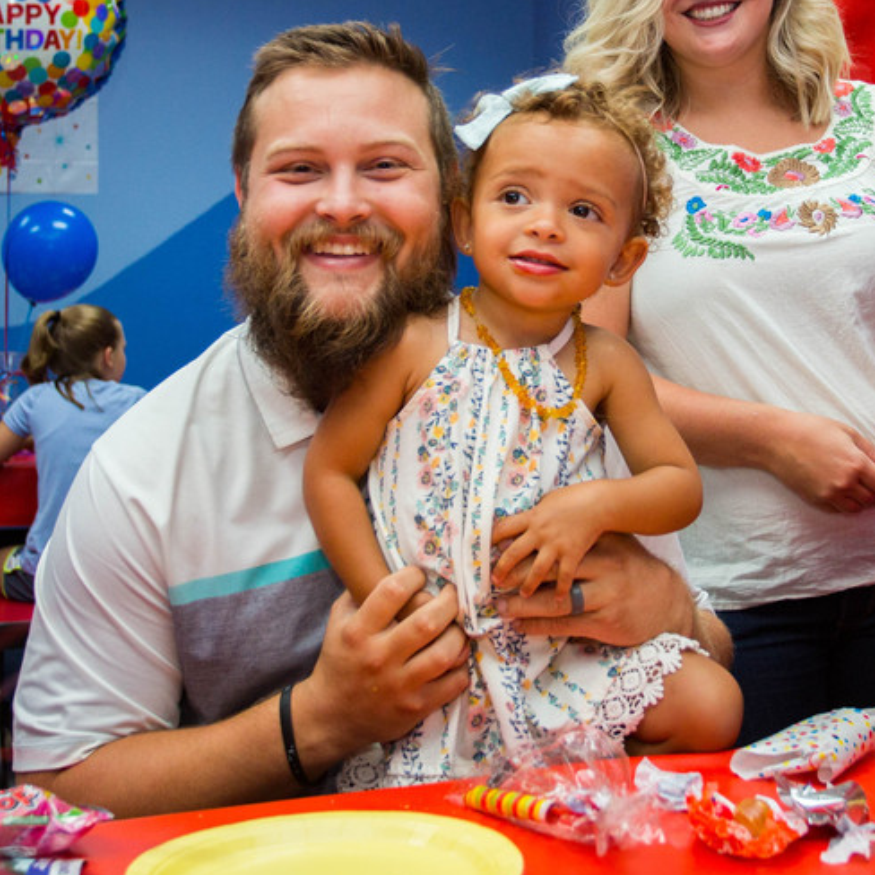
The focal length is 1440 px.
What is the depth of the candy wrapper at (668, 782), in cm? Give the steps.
Edges: (634, 772), (702, 790)
True size ≈ 5.6 cm
Size in the image = √((702 - 634)² + (790 - 772)²) = 70 px
Depth = focal length × true size / size in the image = 1440 × 5.6 / 70 = 115.2 cm
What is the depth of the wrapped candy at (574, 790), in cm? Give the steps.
Edges: (487, 777), (663, 840)
True size ≈ 14.3 cm
Size in the image = √((663 - 487)² + (840 - 777)²) = 187 px
Depth = focal length × true size / size in the image = 1440 × 14.3 / 187 = 110.1 cm
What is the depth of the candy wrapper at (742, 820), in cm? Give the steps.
Edges: (687, 811), (802, 836)
True size ≈ 8.5 cm
Size in the image = √((802 - 687)² + (836 - 811)²) = 118 px
Depth = focal length × true size / size in the image = 1440 × 8.5 / 118 = 103.7 cm
